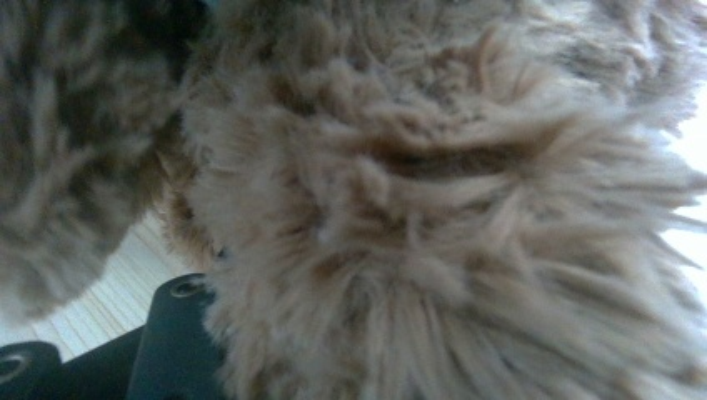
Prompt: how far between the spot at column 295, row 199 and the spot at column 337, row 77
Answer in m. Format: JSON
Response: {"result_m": 0.02}

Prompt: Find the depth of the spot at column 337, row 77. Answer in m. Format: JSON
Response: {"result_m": 0.06}

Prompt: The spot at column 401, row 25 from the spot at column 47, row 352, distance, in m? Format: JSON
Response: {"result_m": 0.09}

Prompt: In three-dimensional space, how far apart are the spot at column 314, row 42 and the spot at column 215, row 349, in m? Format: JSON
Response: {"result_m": 0.06}

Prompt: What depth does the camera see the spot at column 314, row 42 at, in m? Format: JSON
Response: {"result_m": 0.07}

